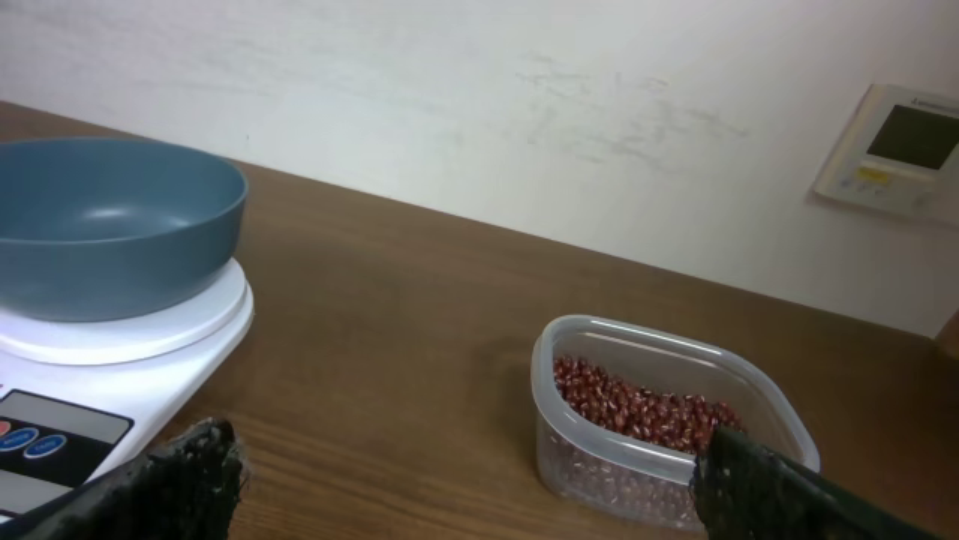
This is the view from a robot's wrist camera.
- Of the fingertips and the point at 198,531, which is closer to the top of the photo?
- The fingertips.
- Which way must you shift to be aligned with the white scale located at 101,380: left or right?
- Left.
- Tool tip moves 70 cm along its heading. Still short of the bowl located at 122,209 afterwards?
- No.
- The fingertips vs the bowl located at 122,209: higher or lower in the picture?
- Lower.
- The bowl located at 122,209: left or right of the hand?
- Left.
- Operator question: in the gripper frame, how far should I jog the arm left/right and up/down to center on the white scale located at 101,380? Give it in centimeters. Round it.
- 21 cm left, then 10 cm down.
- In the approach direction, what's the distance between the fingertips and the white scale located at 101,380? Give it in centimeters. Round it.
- ~14 cm.
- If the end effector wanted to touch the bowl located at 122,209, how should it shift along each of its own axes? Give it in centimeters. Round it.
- 27 cm left, then 4 cm down, then 28 cm forward.
